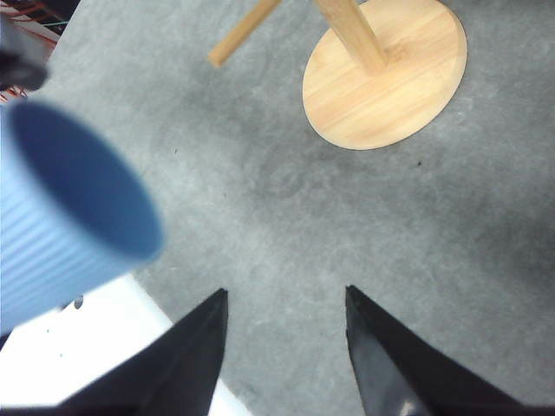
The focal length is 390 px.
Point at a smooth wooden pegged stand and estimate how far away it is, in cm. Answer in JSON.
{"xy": [384, 71], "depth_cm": 34.5}
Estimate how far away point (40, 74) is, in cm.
24.7
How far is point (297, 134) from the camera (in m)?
0.40
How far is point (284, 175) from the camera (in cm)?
39.0
